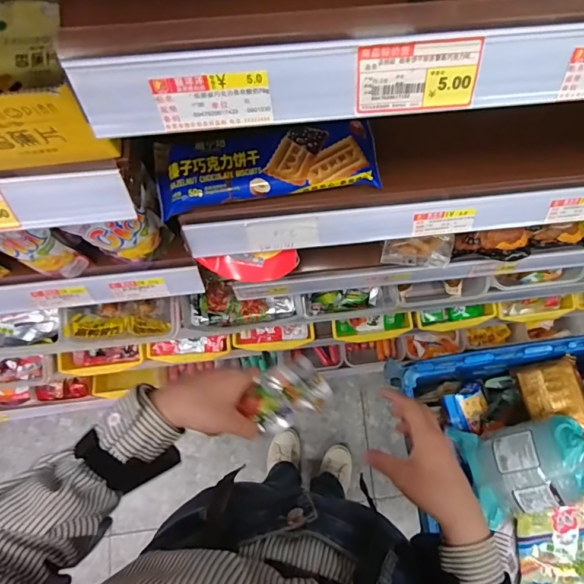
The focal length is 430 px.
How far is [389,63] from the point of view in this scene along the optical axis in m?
0.239

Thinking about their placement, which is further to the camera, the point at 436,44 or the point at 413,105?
the point at 413,105

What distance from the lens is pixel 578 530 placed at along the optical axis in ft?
2.049

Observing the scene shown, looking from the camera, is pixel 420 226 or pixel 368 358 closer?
pixel 420 226

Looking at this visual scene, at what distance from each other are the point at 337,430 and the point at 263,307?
2.502 feet

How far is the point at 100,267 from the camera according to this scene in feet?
1.718

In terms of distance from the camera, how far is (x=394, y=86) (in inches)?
9.75

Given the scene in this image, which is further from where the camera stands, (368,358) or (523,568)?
(368,358)

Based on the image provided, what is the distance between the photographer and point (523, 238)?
532mm

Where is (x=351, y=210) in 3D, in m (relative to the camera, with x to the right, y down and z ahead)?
(0.060, -0.080, 0.427)

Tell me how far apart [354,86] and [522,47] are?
9.6cm

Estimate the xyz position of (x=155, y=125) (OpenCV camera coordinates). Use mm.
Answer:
(-77, -96, 262)

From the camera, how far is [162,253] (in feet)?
1.731

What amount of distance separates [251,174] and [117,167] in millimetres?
119

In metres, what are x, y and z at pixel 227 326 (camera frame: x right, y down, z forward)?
(-0.099, 0.055, 0.705)

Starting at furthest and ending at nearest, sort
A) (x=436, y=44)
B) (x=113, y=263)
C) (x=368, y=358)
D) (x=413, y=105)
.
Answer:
(x=368, y=358)
(x=113, y=263)
(x=413, y=105)
(x=436, y=44)

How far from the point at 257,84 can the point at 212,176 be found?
17.1 centimetres

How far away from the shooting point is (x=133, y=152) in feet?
1.128

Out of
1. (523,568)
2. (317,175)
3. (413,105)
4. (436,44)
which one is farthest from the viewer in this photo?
(523,568)

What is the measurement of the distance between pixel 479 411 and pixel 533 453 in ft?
0.518

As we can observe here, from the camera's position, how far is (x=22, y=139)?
309 mm

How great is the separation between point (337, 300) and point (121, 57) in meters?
0.501

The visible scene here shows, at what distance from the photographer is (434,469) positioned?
1.395ft
